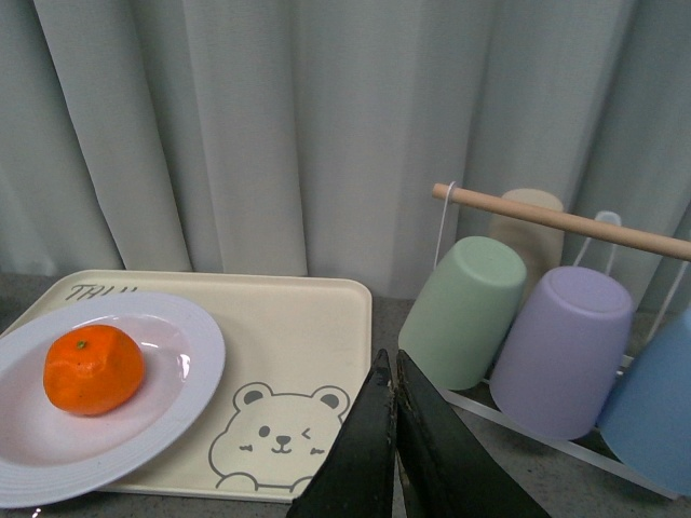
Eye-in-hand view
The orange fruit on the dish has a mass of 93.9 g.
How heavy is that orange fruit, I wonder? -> 93.9 g
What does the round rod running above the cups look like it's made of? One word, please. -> Wood
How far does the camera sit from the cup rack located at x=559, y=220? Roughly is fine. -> About 13in from the camera.
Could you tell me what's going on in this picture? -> An orange fruit sits on a pale round dish that rests partly on a cream tray with a winking bear drawn on it. To the right, pastel green, purple and blue cups lean upside down on a rack, with a beige one behind them. Pale grey curtains hang across the background.
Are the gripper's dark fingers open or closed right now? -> The gripper is closed, with its fingertips together.
